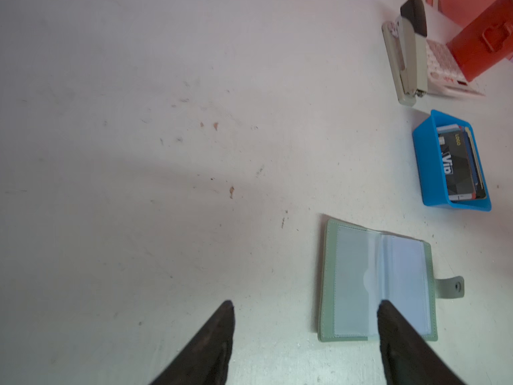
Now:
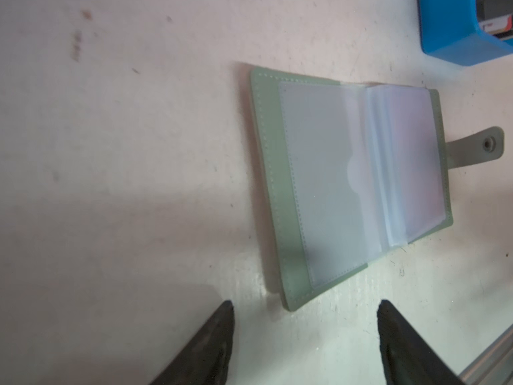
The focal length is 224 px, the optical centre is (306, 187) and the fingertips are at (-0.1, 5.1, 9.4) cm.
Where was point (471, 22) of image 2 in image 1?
[446, 199]
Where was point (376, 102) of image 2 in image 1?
[386, 243]
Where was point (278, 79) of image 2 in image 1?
[338, 224]
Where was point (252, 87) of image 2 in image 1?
[327, 226]
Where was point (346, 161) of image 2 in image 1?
[363, 271]
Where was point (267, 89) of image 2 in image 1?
[332, 228]
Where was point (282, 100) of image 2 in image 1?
[338, 234]
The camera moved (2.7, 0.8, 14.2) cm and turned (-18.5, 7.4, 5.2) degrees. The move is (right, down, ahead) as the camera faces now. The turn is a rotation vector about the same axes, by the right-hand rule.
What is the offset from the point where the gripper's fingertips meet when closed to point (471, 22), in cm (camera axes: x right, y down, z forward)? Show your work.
Match in image 1: (446, 199)
Lens distortion: small, but non-square pixels can throw off triangulation
Estimated depth ≈ 14.8 cm
Right of the camera ≈ 10.9 cm
Down from the camera ≈ -10.2 cm
Offset = (right, down, depth) − fingertips = (10.9, -10.2, 14.8) − (-0.1, 5.1, 9.4) = (11.0, -15.3, 5.4) cm
Is that point where the fingertips would close? no
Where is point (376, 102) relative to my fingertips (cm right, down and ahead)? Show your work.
Match in image 1: (386, 243)
Lens distortion: small, but non-square pixels can throw off triangulation
Estimated depth ≈ 14.2 cm
Right of the camera ≈ 4.4 cm
Down from the camera ≈ -5.1 cm
Offset = (right, down, depth) − fingertips = (4.4, -5.1, 14.2) − (-0.1, 5.1, 9.4) = (4.5, -10.2, 4.8) cm
Is that point where the fingertips would close? no
